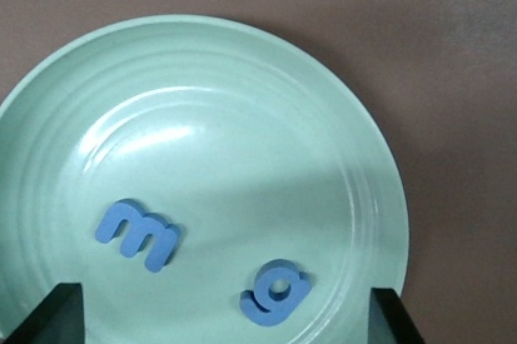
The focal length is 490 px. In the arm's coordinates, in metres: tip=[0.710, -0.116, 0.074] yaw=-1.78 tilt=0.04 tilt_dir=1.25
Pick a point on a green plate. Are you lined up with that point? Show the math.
Green plate: at (202, 119)
Where the gripper would land: (243, 242)
Gap right in the image: about -0.018 m
Gap up in the image: about 0.061 m
Image right, in the arm's axes = (cos(yaw), sin(yaw)) = (cos(-1.78), sin(-1.78)) = (-0.208, -0.978)
Image up, in the arm's axes = (-sin(yaw), cos(yaw)) = (0.978, -0.208)
Move = gap right * image right + gap up * image up = -0.018 * (-0.208, -0.978) + 0.061 * (0.978, -0.208) = (0.063, 0.005) m
Goal = tip + move = (0.710, -0.116) + (0.063, 0.005) = (0.773, -0.111) m
Length of the move = sqrt(0.063^2 + 0.005^2) = 0.063 m
Lined up (within 0.02 m)? 0.063 >= 0.02, so no
